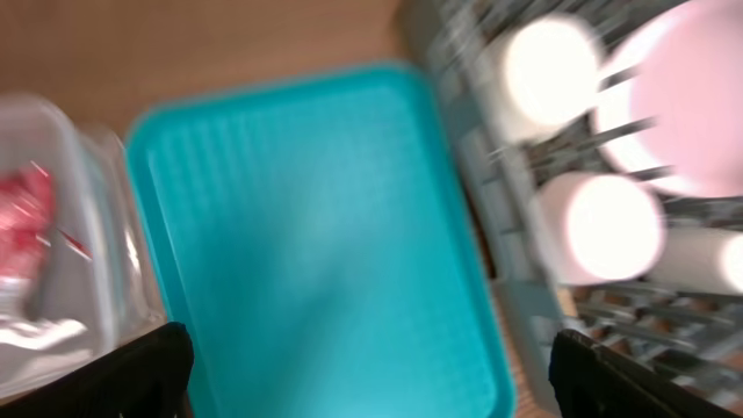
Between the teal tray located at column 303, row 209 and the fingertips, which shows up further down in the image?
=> the fingertips
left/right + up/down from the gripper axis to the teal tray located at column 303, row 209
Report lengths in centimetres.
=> 6.8 cm left; 9.3 cm down
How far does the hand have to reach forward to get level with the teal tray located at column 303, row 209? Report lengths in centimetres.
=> 26.7 cm
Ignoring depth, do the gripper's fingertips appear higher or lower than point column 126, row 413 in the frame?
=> higher
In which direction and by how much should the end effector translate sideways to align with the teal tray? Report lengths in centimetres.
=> 6.8 cm left
